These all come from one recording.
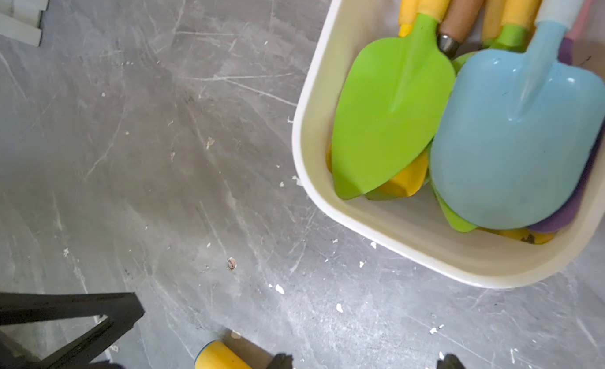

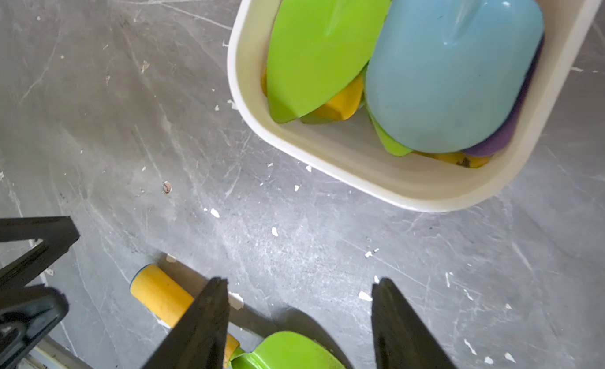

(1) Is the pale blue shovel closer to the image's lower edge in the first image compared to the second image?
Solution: yes
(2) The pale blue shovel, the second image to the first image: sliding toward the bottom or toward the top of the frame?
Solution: toward the bottom
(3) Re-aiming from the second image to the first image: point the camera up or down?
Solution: up
